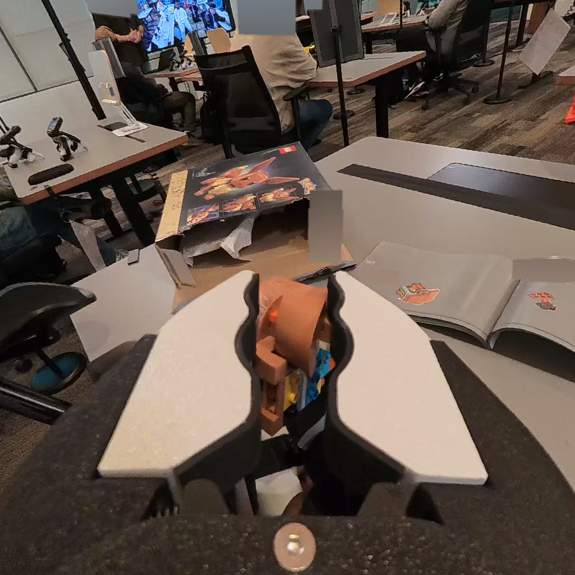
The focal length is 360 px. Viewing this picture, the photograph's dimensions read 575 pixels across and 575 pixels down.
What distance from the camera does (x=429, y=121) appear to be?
3386 mm

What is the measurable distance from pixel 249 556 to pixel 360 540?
0.051ft

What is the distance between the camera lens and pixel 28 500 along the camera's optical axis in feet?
0.19

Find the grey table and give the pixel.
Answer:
(558, 447)

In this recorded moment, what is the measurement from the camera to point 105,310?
0.52 meters

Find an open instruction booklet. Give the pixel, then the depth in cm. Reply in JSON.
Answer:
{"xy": [513, 310], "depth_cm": 32.9}

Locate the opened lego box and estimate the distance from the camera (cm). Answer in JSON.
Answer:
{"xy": [238, 195], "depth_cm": 55.9}

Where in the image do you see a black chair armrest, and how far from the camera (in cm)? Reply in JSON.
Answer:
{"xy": [27, 314], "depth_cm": 36.6}

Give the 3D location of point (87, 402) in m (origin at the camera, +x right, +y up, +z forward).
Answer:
(-0.042, -0.025, 0.075)

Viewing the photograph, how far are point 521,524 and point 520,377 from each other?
0.31m

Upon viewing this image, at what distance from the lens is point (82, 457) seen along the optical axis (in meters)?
0.06

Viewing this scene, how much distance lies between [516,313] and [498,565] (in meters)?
0.33

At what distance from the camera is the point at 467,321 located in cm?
34.8

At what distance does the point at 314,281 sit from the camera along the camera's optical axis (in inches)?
18.90

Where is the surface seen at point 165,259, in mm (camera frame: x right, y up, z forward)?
(-170, 37, 504)

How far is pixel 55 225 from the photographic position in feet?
5.94

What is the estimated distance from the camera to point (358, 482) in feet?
0.23

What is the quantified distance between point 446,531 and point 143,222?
6.314ft
